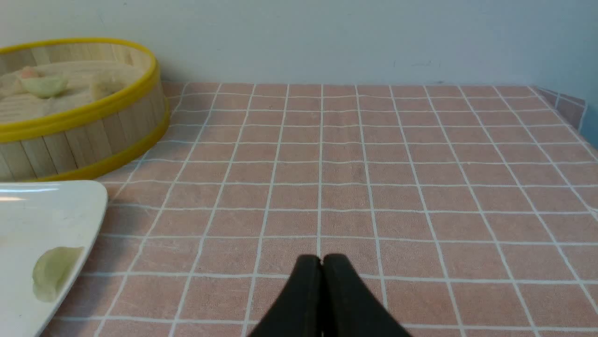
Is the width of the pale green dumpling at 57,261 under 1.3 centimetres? No.
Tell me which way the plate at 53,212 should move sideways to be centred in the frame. right
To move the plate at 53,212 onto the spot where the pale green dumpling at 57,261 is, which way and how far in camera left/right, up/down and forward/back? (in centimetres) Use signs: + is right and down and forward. (+4.1, +3.0, -6.4)
